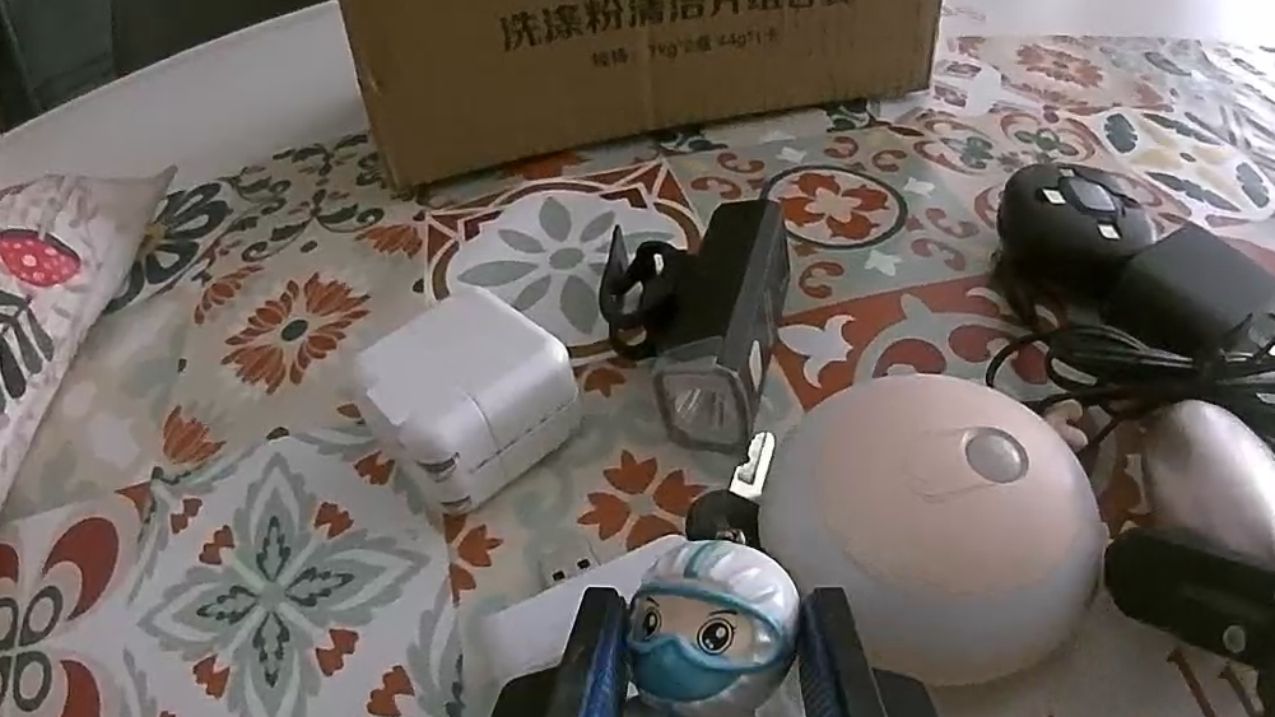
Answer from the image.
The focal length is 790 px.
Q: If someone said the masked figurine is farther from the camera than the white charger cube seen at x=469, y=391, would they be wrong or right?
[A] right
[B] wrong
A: [B]
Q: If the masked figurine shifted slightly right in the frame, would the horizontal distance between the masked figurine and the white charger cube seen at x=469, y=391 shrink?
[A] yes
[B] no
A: [B]
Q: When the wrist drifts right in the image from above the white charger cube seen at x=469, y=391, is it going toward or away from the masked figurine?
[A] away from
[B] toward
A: [B]
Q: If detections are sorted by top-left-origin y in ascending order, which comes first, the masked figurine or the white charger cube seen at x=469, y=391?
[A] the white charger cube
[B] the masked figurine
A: [A]
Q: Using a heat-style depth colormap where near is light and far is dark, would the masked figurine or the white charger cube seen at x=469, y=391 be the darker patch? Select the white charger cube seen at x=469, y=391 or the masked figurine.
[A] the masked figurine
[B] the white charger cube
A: [B]
